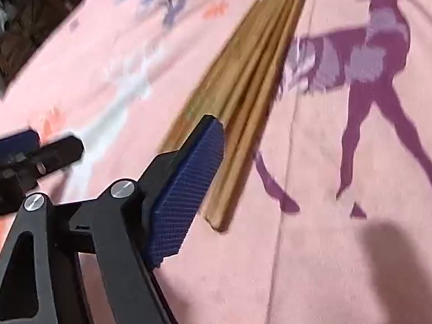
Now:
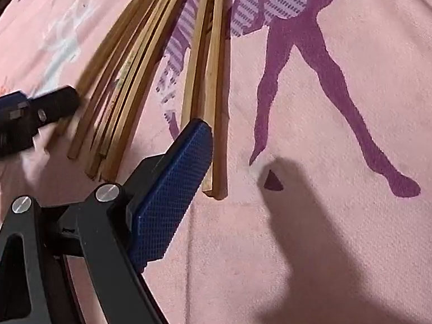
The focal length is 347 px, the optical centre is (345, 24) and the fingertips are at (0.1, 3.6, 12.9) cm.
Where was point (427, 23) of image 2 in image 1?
out of view
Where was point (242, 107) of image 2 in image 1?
[328, 151]
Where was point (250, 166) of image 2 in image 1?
[337, 200]
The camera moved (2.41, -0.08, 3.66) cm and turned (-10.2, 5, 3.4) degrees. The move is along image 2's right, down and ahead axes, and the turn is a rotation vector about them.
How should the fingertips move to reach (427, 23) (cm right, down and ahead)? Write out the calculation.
In image 1: out of view, so can't triangulate
Depth: about 14.7 cm
Right of the camera = (x - centre x) * depth / focal length = (427 - 345) * 14.7 / 347 = 3.5 cm
Down from the camera = (y - centre y) * depth / focal length = (23 - 24) * 14.7 / 347 = 0.0 cm
From the fingertips = (right, down, depth) - fingertips = (3.5, 0.0, 14.7) - (0.1, 3.6, 12.9) = (3.4, -3.6, 1.8) cm
If I closed now, would that point be between the fingertips? no
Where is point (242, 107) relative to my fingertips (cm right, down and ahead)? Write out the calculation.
In image 1: (328, 151)
Lens distortion: too large to triangulate
Depth: about 14.7 cm
Right of the camera: about -4.6 cm
Down from the camera: about 3.7 cm
From the fingertips = (right, down, depth) - fingertips = (-4.6, 3.7, 14.7) - (0.1, 3.6, 12.9) = (-4.7, 0.1, 1.8) cm
If I closed now, would that point be between the fingertips? no
